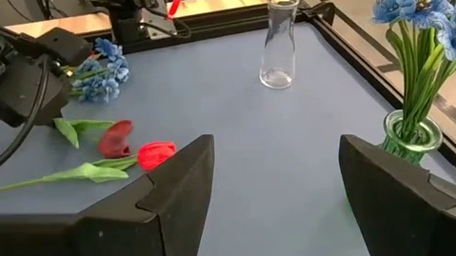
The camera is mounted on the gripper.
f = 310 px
For the fragile green vase to be deleted by the crop, which half of the frame should be trimmed off, right or left? Right.
Which side border of the image, right or left, has more space between it and the fragile green vase? Left.
